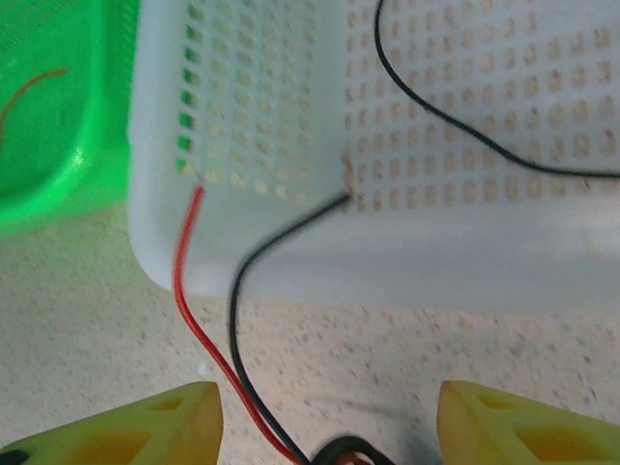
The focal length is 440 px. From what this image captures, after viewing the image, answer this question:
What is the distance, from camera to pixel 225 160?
8.15 inches

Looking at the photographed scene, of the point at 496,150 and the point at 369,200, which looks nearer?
the point at 496,150

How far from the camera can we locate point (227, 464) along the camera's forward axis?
267 millimetres

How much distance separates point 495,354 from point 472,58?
0.144 metres

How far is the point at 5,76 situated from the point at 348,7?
1.393ft

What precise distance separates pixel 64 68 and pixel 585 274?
462mm

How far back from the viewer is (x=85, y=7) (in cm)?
41.3

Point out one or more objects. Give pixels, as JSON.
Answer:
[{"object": "single black strand", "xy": [472, 132]}]

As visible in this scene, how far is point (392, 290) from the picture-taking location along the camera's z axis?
0.398 ft

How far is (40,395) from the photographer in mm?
382

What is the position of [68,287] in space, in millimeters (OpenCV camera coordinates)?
(-208, 47, 383)

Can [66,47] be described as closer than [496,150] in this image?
No

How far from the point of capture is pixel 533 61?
202 millimetres

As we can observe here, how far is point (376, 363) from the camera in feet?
0.744

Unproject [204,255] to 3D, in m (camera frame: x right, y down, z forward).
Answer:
(-0.038, 0.009, 0.163)

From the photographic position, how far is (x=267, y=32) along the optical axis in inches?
9.31

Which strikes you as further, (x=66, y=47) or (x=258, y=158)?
(x=66, y=47)

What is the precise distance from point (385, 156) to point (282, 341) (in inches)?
4.77
